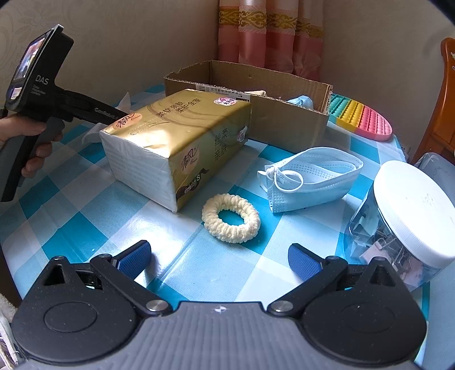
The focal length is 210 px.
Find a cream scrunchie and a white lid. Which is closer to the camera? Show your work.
Cream scrunchie: at (228, 233), depth: about 15.3 cm
White lid: at (400, 185), depth: about 11.3 cm
Comparison: 11.3 < 15.3
Closer to the camera: white lid
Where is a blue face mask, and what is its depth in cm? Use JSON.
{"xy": [315, 176], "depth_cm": 16.3}
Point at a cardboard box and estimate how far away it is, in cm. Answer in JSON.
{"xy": [280, 123], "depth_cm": 23.1}
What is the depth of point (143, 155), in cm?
15.1
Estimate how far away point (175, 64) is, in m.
0.471
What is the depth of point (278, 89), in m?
0.319
